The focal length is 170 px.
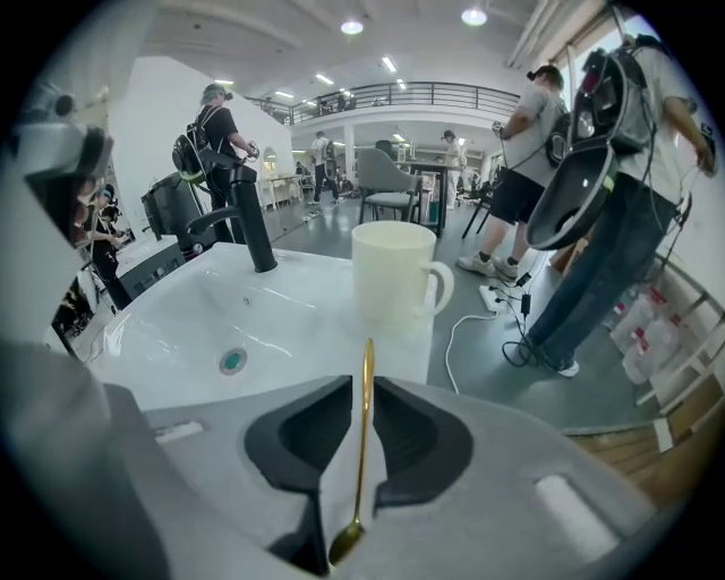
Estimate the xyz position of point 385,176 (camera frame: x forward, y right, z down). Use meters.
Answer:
(1.035, 0.131, -0.773)

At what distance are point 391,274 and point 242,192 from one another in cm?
25.8

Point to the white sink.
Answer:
[182,330]

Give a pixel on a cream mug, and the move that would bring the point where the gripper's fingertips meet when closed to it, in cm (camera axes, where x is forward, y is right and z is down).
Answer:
(392,281), offset (4.2, 3.0, -6.0)

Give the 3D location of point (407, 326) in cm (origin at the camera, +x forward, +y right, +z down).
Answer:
(18.0, 4.4, 4.1)

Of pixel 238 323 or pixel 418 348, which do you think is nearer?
pixel 418 348

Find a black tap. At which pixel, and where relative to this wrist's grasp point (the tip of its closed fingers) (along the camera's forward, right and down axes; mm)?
[245,215], offset (119, -185, -170)

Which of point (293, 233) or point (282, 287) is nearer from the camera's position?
point (282, 287)

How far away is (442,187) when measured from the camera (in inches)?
58.98

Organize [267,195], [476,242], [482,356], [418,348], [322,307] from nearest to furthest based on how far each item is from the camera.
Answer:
[418,348] < [322,307] < [482,356] < [476,242] < [267,195]

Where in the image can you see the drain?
(232,360)

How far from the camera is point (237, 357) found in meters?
0.260

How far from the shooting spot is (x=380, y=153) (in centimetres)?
91.6

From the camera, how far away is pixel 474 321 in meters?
0.830

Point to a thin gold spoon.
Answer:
(367, 373)

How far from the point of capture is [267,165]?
3.230 meters

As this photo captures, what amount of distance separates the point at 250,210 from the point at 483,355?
93.7 cm

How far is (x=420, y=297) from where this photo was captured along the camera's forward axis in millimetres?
167

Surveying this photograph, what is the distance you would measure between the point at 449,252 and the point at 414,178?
2.635 feet

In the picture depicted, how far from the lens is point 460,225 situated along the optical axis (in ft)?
7.686

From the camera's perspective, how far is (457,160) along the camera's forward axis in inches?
106.93

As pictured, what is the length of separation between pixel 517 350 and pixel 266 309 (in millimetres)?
1026
